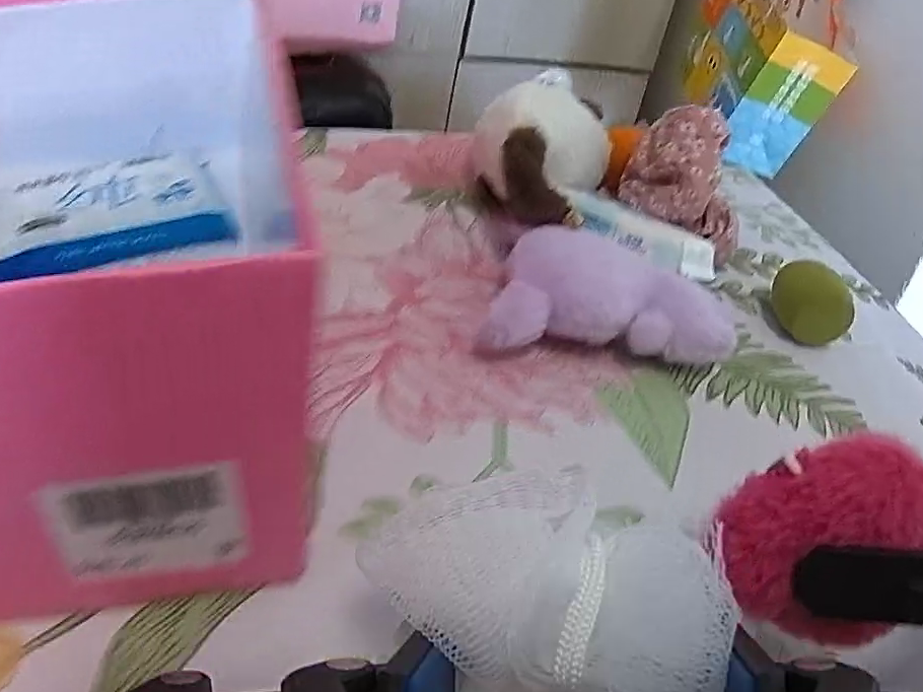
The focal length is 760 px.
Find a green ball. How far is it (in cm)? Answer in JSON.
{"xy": [811, 301], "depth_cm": 35.8}
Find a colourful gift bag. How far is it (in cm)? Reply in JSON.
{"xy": [779, 81], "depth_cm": 77.6}
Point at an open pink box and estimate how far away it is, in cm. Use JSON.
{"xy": [28, 426], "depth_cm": 12.8}
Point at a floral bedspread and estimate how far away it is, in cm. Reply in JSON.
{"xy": [769, 396], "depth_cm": 33.6}
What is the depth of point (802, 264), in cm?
37.0
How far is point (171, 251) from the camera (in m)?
0.290
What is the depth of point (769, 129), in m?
0.835
